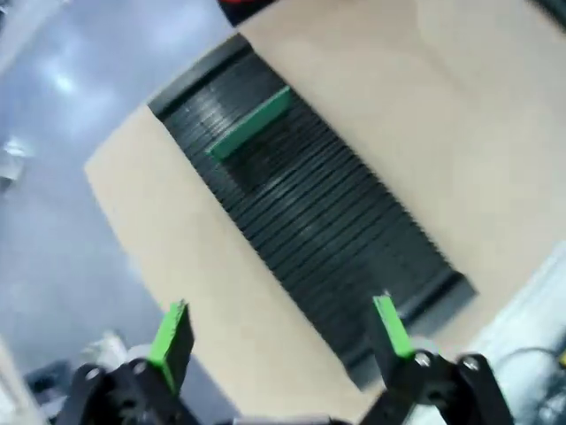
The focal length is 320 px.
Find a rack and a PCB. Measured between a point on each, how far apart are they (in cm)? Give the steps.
Rack: pixel (336, 240), depth ≈ 37.4 cm
PCB: pixel (249, 122), depth ≈ 37.4 cm
Difference across the image ≈ 17.5 cm
Depth difference = 37.4 - 37.4 = 0.0 cm
Distance = sqrt(difference across the image^2 + depth difference^2) = sqrt(17.5^2 + 0.0^2) = 17.5 cm
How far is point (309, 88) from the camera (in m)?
0.436
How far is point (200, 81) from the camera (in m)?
0.427
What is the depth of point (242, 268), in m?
0.406
